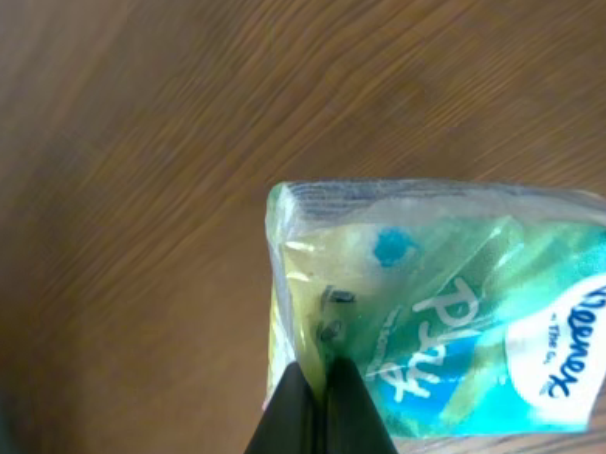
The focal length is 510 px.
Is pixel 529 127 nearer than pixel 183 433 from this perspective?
Yes

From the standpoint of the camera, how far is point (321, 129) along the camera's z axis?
0.19 meters

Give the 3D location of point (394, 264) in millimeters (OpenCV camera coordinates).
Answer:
(15, 6, 82)

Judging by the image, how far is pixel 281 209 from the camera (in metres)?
0.09

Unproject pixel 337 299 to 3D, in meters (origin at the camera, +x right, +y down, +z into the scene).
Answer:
(0.006, 0.012, 0.083)

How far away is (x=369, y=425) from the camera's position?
69 millimetres

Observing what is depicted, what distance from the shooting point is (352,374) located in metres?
0.09

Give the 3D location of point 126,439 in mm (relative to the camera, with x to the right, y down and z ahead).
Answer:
(-115, 138, 337)

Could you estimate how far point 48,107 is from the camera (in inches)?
11.46

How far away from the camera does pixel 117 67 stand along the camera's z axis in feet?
0.82

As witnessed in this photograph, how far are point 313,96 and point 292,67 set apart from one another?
0.01 meters

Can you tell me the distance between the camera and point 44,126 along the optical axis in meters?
0.30

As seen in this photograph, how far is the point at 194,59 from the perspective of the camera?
219mm

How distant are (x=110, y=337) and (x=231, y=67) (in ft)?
0.63

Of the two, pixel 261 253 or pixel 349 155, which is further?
pixel 261 253

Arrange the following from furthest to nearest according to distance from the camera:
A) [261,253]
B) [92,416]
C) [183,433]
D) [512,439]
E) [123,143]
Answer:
[92,416] > [183,433] > [123,143] > [261,253] > [512,439]

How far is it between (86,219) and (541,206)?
269 mm

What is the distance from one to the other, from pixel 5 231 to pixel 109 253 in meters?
0.12

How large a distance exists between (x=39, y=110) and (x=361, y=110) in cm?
21.3

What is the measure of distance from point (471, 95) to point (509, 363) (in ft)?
0.31

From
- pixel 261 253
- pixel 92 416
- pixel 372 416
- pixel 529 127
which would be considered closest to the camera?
pixel 372 416

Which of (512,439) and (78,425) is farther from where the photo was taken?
(78,425)

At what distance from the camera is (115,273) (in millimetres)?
296
